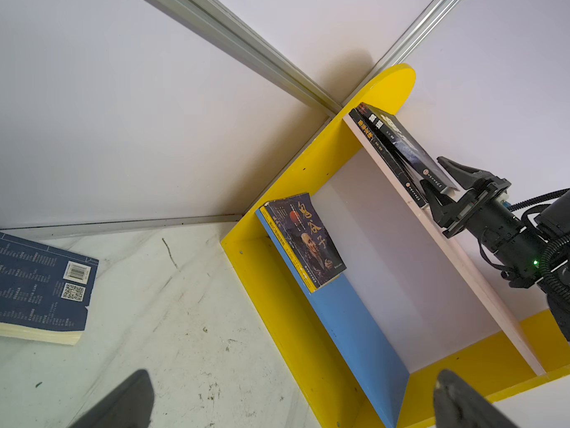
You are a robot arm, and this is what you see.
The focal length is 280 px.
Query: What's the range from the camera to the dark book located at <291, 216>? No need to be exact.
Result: 66 centimeters
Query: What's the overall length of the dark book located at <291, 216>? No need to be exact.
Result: 21 centimeters
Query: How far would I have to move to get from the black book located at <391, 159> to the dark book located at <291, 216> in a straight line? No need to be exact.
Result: 26 centimeters
